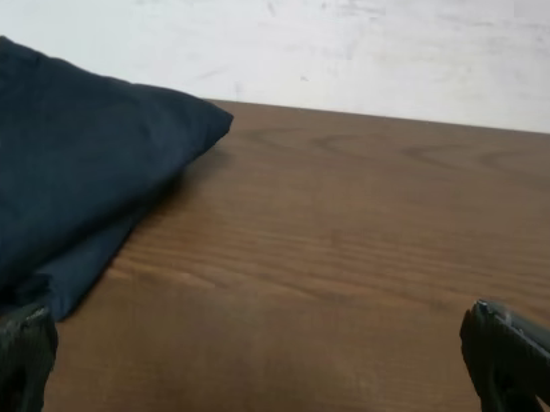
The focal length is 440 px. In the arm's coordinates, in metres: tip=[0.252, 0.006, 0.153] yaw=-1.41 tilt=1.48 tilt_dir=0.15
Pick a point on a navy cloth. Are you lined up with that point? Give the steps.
Navy cloth: pixel (0, 174)
Going straight down, the gripper lands: below the image
Error right in the image ≈ -0.157 m
Error up in the image ≈ 0.169 m
Image right, in the arm's axes = (cos(yaw), sin(yaw)) = (cos(-1.41), sin(-1.41)) = (0.160, -0.987)
Image up, in the arm's axes = (-sin(yaw), cos(yaw)) = (0.987, 0.160)
Move = error right × image right + error up × image up = -0.157 × (0.160, -0.987) + 0.169 × (0.987, 0.160) = (0.142, 0.182) m
New position = tip + move = (0.252, 0.006) + (0.142, 0.182) = (0.394, 0.188) m
Length of the move = √(0.142² + 0.182²) = 0.231 m
Lined up (within 0.02 m)? 0.231 ≥ 0.02, so no
